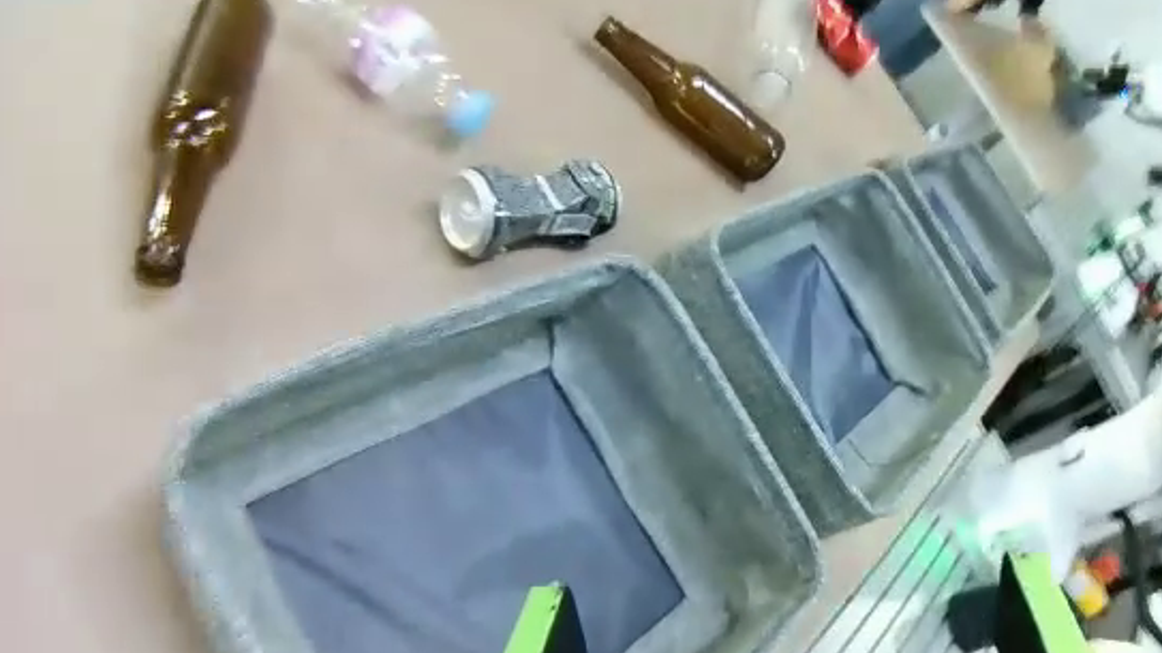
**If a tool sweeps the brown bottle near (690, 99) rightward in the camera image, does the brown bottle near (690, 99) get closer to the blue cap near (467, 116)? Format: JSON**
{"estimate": "no"}

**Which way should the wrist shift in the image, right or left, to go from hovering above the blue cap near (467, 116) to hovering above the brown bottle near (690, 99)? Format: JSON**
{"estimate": "right"}

